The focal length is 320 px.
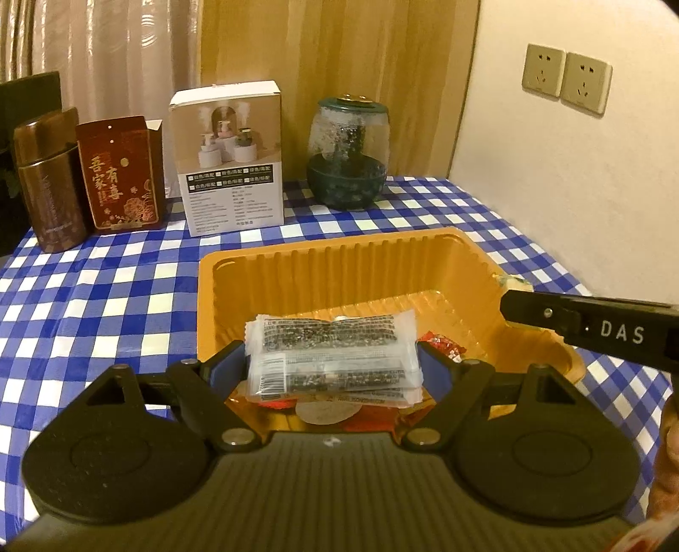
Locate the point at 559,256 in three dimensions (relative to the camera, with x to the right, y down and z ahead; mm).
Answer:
(375, -19, 421)

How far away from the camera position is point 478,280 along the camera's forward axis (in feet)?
0.964

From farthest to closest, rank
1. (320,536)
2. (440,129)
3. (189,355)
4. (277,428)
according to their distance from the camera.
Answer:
(440,129)
(189,355)
(277,428)
(320,536)

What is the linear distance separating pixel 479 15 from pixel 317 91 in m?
0.394

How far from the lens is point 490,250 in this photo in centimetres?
43.1

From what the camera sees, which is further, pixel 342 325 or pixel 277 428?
pixel 277 428

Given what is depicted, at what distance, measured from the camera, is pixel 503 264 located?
40.6cm

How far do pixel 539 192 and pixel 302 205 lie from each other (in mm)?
401

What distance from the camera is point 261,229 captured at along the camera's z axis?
42.0cm

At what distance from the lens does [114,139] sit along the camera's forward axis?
30.8cm

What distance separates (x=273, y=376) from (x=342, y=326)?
0.040 meters

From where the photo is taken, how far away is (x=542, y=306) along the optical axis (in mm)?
138

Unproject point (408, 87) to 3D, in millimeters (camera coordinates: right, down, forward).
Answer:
(142, -332, 503)

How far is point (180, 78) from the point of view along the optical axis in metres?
1.002

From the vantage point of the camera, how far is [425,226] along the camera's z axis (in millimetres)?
468

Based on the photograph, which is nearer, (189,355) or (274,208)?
(189,355)

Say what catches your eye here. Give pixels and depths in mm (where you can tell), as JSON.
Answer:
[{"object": "brown canister", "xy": [49, 182]}, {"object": "white product box", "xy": [231, 156], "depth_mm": 352}, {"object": "red-wrapped sweet", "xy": [444, 345]}, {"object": "orange plastic tray", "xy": [340, 263], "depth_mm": 298}, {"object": "blue-and-white checked tablecloth", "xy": [105, 297], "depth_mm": 287}]

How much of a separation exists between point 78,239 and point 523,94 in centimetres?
75.4
